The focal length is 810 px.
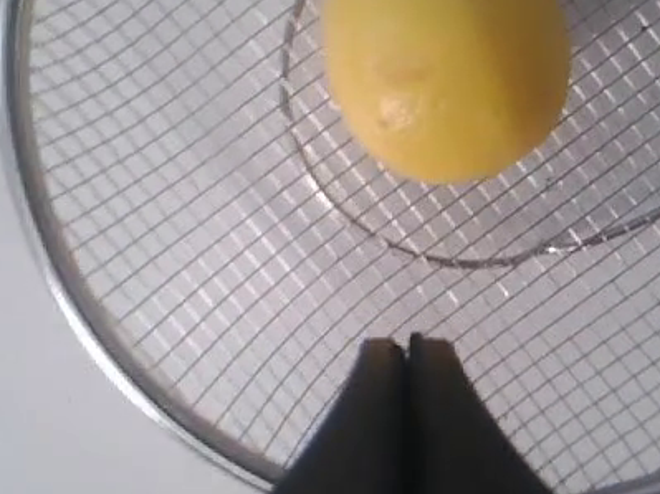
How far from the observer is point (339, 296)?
9.34 inches

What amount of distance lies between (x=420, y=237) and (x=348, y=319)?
0.033 m

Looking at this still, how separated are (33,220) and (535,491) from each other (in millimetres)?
125

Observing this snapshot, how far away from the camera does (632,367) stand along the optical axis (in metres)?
0.238

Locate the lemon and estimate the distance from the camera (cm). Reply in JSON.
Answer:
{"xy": [447, 42], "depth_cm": 15.8}

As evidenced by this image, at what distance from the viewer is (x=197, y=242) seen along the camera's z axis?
0.242 m

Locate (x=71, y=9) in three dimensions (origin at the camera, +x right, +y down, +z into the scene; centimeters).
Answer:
(-7.2, -6.6, 23.0)

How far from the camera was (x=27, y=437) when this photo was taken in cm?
25.7

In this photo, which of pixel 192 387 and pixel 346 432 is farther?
pixel 192 387

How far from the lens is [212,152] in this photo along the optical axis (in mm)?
235

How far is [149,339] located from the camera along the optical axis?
0.816ft

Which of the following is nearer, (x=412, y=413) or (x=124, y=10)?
(x=412, y=413)

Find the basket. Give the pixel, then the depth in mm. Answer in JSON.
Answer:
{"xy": [9, 137], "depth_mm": 166}

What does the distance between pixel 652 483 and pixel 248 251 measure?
4.82 inches

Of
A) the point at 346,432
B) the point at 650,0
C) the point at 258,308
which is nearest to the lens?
the point at 346,432

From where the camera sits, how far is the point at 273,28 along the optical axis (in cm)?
21.9

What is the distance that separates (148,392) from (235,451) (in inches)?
0.89

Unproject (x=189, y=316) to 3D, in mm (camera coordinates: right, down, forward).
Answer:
(-41, 20, 246)

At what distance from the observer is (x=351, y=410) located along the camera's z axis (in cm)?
9.5
